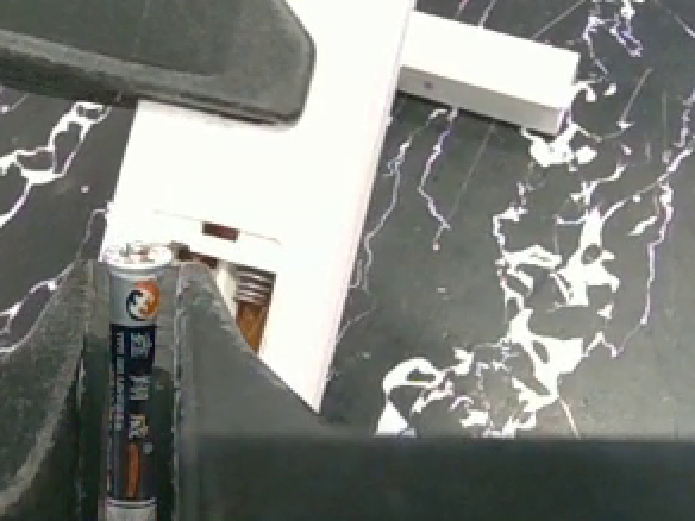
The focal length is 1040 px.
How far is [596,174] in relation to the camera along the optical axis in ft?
1.387

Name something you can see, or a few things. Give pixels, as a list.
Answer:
- battery (136,405)

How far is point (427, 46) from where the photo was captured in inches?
16.42

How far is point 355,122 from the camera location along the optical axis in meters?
0.148

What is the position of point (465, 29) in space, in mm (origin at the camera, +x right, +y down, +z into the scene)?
(46, -93, 418)

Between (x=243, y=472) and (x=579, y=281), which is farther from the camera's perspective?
(x=579, y=281)

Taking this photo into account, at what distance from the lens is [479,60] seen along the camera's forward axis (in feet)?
1.353

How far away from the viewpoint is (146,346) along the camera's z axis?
128mm

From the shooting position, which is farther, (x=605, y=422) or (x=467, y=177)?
(x=467, y=177)

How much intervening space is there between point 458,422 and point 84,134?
20.3 centimetres

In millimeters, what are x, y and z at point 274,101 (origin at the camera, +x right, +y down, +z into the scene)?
(-11, -23, 146)

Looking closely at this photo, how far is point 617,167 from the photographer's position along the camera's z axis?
0.423 metres

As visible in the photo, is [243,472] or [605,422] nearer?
[243,472]

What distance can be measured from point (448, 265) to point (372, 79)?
27.3cm

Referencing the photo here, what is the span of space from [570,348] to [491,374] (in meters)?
0.030

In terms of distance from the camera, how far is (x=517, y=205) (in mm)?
422

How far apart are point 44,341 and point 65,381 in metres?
0.011

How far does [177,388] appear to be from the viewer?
97 mm
